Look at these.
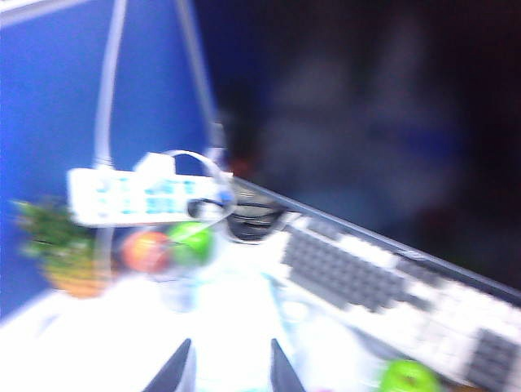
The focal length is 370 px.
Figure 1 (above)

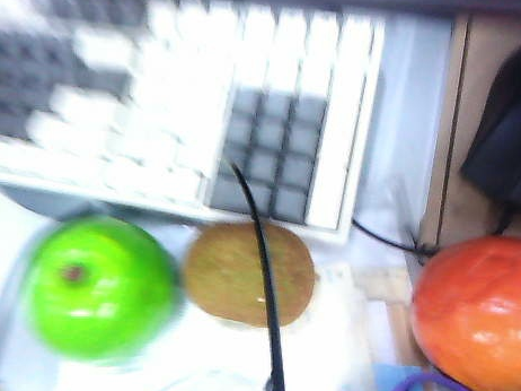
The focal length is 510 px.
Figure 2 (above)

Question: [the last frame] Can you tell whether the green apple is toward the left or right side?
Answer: left

